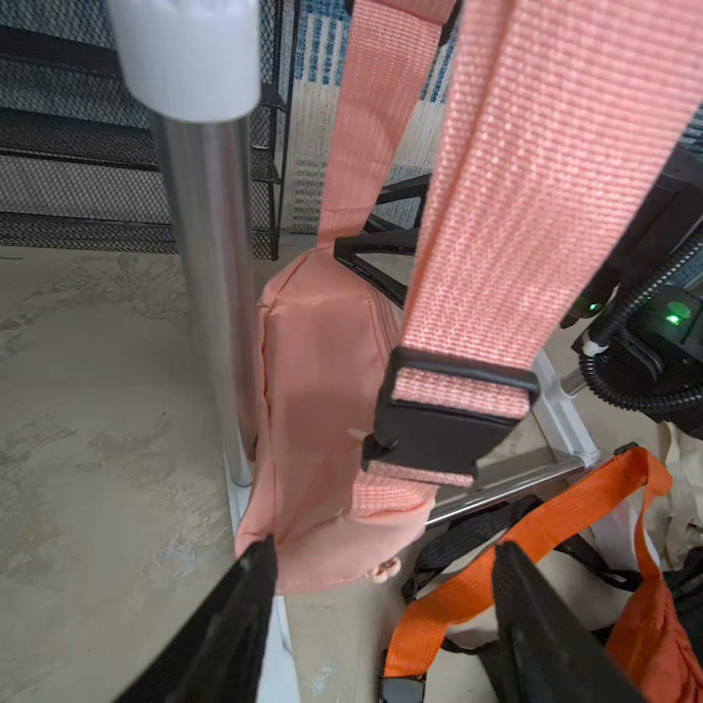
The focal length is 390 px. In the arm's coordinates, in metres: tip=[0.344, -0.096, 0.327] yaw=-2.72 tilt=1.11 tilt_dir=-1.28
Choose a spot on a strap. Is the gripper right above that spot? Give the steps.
Strap: at (567, 514)
Spot straight below the gripper: (295, 624)
Offset right in the image ≈ 0.284 m
Offset up in the image ≈ 0.095 m
Image right, in the arm's axes = (cos(yaw), sin(yaw)) = (cos(-2.72), sin(-2.72)) = (-0.912, -0.409)
Image up, in the arm's axes = (-sin(yaw), cos(yaw)) = (0.409, -0.912)
Move = offset right × image right + offset up × image up = 0.284 × (-0.912, -0.409) + 0.095 × (0.409, -0.912) = (-0.220, -0.203) m
Target = tip + move = (0.344, -0.096) + (-0.220, -0.203) = (0.124, -0.299) m
Length of the move = √((-0.220)² + (-0.203)²) = 0.299 m
Lined up (within 0.02 m)? 0.299 ≥ 0.02, so no
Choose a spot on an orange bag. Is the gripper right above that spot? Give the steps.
Orange bag: at (649, 645)
Spot straight below the gripper: (295, 624)
Offset right in the image ≈ 0.318 m
Offset up in the image ≈ -0.017 m
Image right, in the arm's axes = (cos(yaw), sin(yaw)) = (cos(-2.72), sin(-2.72)) = (-0.912, -0.409)
Image up, in the arm's axes = (-sin(yaw), cos(yaw)) = (0.409, -0.912)
Move = offset right × image right + offset up × image up = 0.318 × (-0.912, -0.409) + (-0.017) × (0.409, -0.912) = (-0.297, -0.115) m
Target = tip + move = (0.344, -0.096) + (-0.297, -0.115) = (0.047, -0.211) m
Length of the move = √((-0.297)² + (-0.115)²) = 0.318 m
Lined up (within 0.02 m)? 0.318 ≥ 0.02, so no
